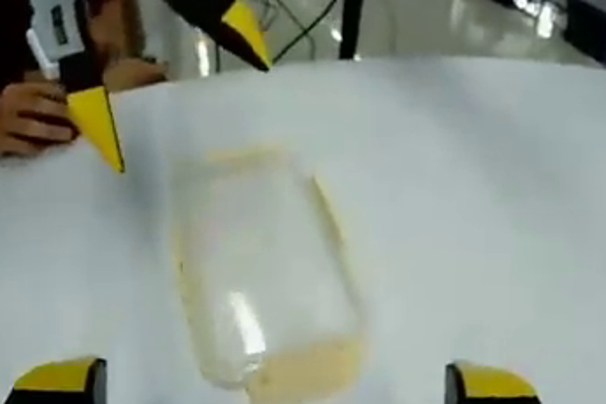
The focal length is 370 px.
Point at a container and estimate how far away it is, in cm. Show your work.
Pixel: (262, 276)
Opposite edges: (182, 297), (347, 256)
Size in the image = √((347 − 182)² + (297 − 256)²) = 170 px
Real size ≈ 11.4 cm
Distance from the camera = focal length × real size ÷ size in the image = 370 × 11.4 ÷ 170 = 24.8 cm
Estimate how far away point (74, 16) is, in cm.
16.3
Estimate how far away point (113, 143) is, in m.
0.177
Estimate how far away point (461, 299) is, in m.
0.222
